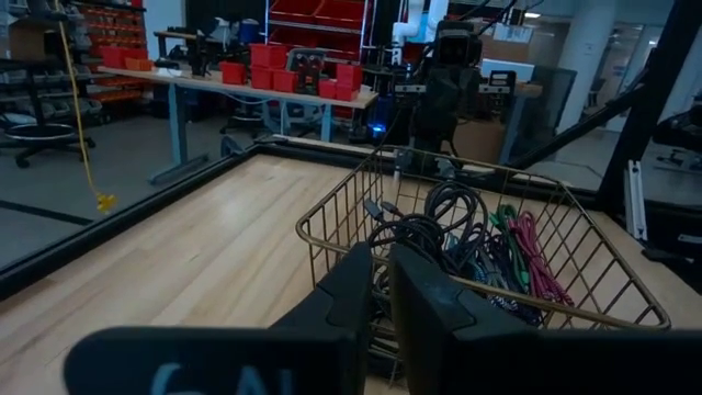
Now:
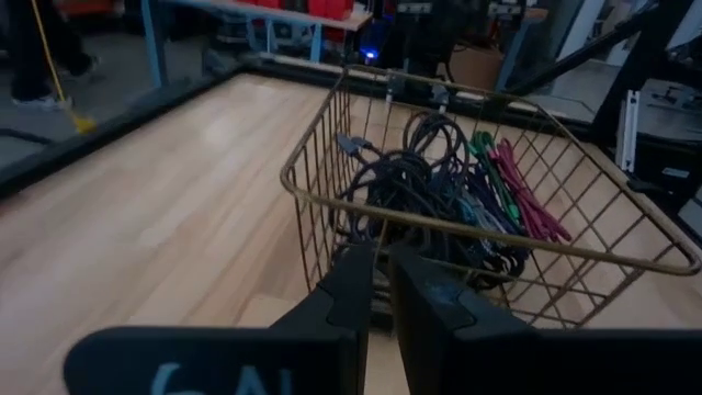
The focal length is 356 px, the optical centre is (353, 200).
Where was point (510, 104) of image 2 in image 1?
[516, 176]
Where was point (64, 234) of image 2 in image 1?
[81, 318]
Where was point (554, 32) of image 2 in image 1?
[551, 104]
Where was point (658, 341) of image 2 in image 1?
on the gripper
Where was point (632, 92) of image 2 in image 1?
[633, 162]
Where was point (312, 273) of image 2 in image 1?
hidden
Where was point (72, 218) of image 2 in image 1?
[91, 302]
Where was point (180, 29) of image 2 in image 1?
[201, 111]
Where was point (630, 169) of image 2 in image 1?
[643, 237]
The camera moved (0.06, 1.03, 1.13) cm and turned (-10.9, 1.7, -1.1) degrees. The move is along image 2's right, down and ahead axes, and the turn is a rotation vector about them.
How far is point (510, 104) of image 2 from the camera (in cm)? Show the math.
Same point in image 1: (516, 176)
Lens distortion: small
Corrected for the turn = (516, 176) rotated by (10.9, -1.7, 1.1) degrees = (509, 110)
Disparity in y = 110 - 104 = 6 px, too small to triangulate
Depth ≈ 75.4 cm
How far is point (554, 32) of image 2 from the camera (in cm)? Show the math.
Same point in image 1: (551, 104)
Lens distortion: small
Corrected for the turn = (551, 104) rotated by (10.9, -1.7, 1.1) degrees = (554, 33)
Disparity in y = 33 - 32 = 1 px, too small to triangulate
Depth ≈ 262.7 cm
